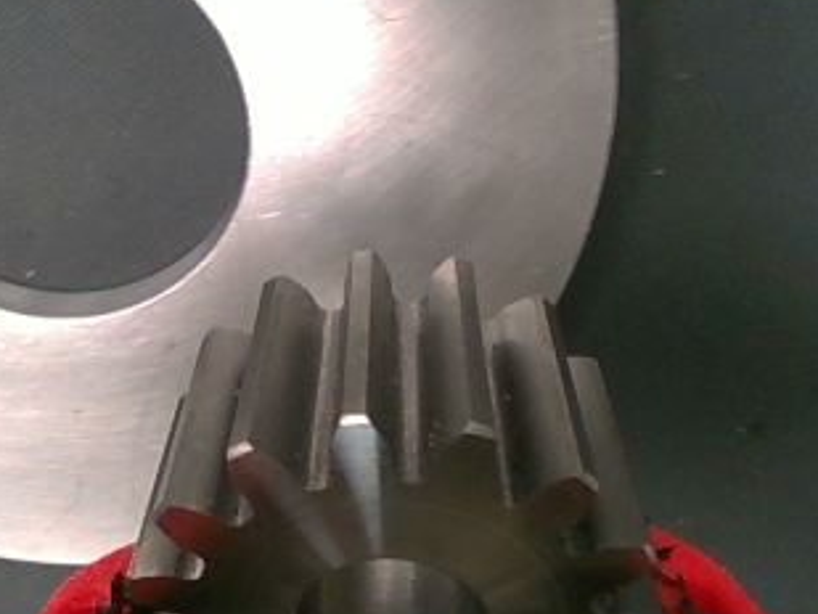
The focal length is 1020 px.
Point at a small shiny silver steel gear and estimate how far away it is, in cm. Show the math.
Position in the image: (348, 422)
Endpoints: (136, 598), (623, 460)
Size in pixels = sqrt((623 - 136)^2 + (598 - 460)^2) = 506 px
Actual size ≈ 4.0 cm
Distance = focal length * actual size / size in pixels = 1020 * 4.0 / 506 = 8.1 cm
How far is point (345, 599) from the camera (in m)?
0.089
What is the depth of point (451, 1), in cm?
11.5
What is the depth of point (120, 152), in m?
0.128
